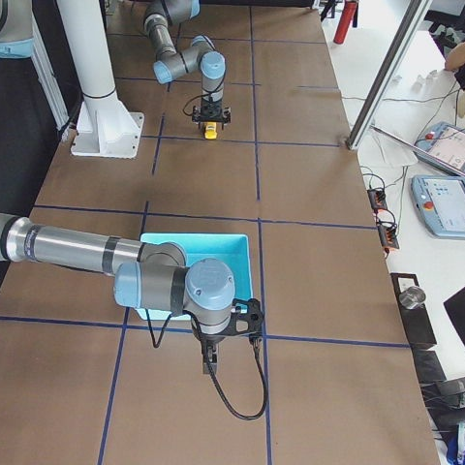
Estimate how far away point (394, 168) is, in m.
1.520
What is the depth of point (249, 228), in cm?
122.2
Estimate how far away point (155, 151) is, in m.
1.436
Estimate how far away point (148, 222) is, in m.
1.233
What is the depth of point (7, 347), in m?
0.990
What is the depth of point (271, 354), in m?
0.979
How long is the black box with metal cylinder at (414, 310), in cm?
22.6
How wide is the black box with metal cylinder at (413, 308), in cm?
8.9
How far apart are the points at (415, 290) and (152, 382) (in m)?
0.835
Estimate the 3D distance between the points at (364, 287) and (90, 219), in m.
0.917
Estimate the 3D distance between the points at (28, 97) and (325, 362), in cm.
136.6
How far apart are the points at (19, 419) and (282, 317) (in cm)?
73.8
